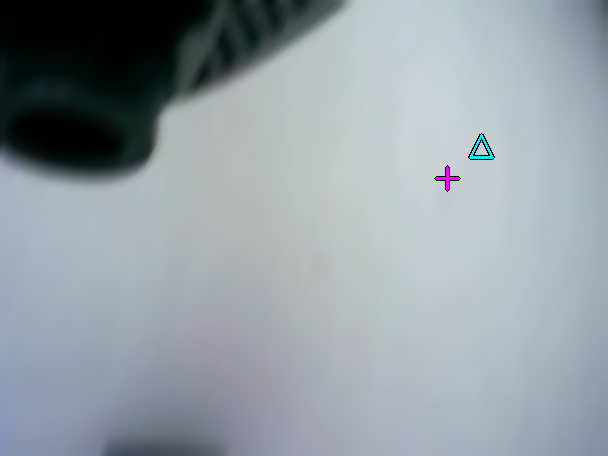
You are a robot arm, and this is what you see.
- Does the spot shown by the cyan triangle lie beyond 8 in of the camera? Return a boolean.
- True
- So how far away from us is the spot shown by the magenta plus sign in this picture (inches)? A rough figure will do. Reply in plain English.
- Maybe 11 in.
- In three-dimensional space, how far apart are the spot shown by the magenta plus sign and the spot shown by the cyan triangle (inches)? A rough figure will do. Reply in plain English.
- About 1 in apart.
